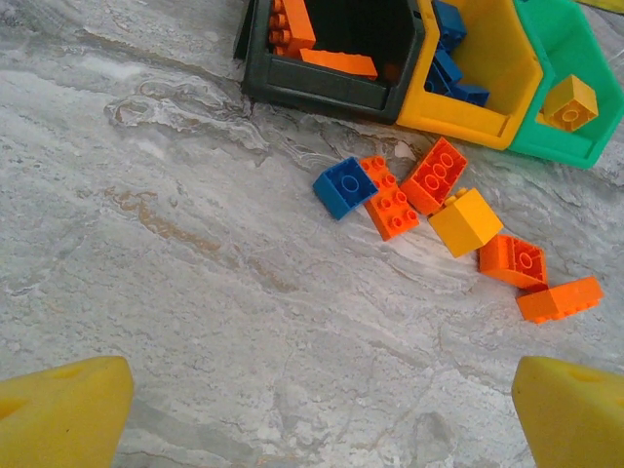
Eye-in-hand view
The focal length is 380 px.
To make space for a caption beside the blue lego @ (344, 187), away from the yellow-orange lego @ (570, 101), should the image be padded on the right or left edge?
Left.
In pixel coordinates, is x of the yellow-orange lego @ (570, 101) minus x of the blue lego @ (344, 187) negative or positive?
Positive.
